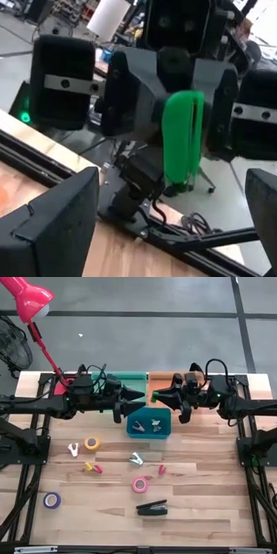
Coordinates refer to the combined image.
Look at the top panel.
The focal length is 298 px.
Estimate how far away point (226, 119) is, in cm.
19.6
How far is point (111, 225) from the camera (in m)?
0.601
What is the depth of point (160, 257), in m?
0.600
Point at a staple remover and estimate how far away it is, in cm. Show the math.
Position in the image: (184, 140)
Edge pixels: (162, 141), (201, 143)
Size in pixels = √((201 - 162)² + (143 - 141)²) = 39 px
True size ≈ 1.7 cm
Depth = focal length × true size / size in pixels = 298 × 1.7 / 39 = 13.0 cm
